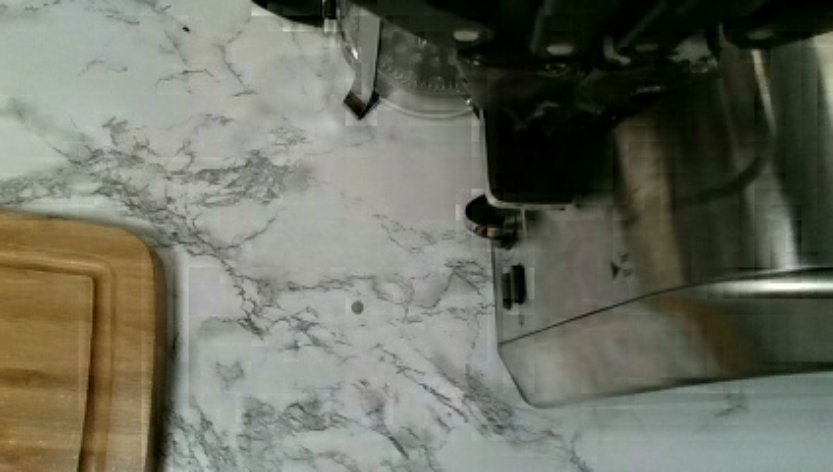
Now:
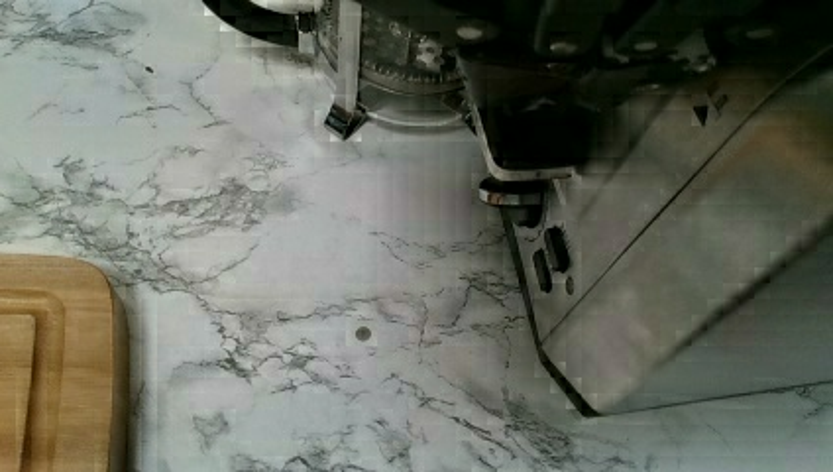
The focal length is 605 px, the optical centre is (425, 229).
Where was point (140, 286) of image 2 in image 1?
[176, 247]
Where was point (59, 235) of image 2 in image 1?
[109, 194]
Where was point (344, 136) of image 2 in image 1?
[359, 116]
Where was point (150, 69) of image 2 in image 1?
[186, 28]
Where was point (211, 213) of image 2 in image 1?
[237, 184]
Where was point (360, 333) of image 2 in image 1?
[355, 306]
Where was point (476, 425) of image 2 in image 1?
[439, 393]
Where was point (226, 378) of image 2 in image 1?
[244, 334]
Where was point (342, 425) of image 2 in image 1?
[333, 382]
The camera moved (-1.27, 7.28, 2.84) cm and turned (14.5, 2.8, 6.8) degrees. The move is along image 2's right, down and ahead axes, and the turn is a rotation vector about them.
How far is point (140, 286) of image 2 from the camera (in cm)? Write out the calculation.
Same point in image 1: (176, 247)
Lens distortion: small
Corrected for the turn = (176, 247) rotated by (-14.5, -2.8, -6.8) degrees = (141, 441)
Parallax in y = 441 - 286 = 155 px
Pixels from centre = 441 - 229 = 212 px
Depth = (focal length * move down - pixels from centre * move ahead) / parallax = (605 * 7.28 - 212 * 2.84) / 155 = (4404.4 - 602.08) / 155 = 3802.32 / 155 = 24.5 cm
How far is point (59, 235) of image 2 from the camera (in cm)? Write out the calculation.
Same point in image 1: (109, 194)
Lens distortion: small
Corrected for the turn = (109, 194) rotated by (-14.5, -2.8, -6.8) degrees = (69, 392)
Parallax in y = 392 - 235 = 157 px
Pixels from centre = 392 - 229 = 163 px
Depth = (focal length * move down - pixels from centre * move ahead) / parallax = (605 * 7.28 - 163 * 2.84) / 157 = (4404.4 - 462.92) / 157 = 3941.48 / 157 = 25.1 cm
